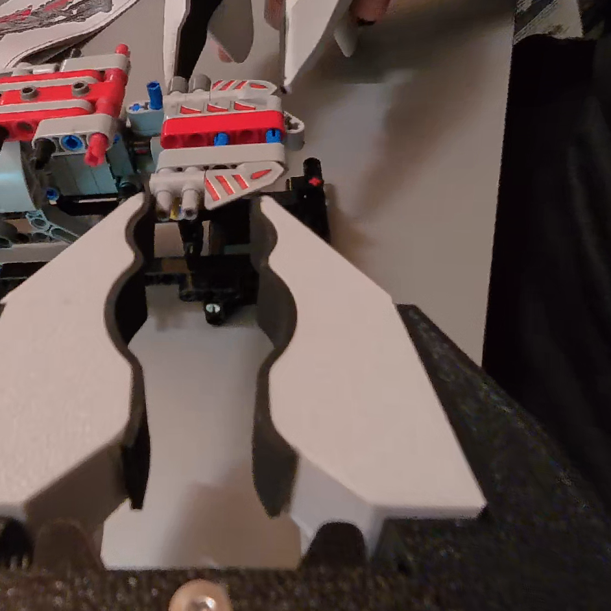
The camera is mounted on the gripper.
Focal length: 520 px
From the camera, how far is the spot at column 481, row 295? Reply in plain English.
Looking through the camera, the spot at column 481, row 295 is about 20.3 centimetres away.
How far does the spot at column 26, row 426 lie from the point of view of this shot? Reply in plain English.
From the viewpoint of this photo, the spot at column 26, row 426 is 6.8 centimetres away.
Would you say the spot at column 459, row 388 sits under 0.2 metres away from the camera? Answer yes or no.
Yes
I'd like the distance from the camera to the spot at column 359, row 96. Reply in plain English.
The spot at column 359, row 96 is at a depth of 27.1 centimetres.
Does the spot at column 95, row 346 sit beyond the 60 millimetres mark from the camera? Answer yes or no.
Yes
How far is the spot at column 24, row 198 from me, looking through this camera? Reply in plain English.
From the viewpoint of this photo, the spot at column 24, row 198 is 13.6 centimetres away.
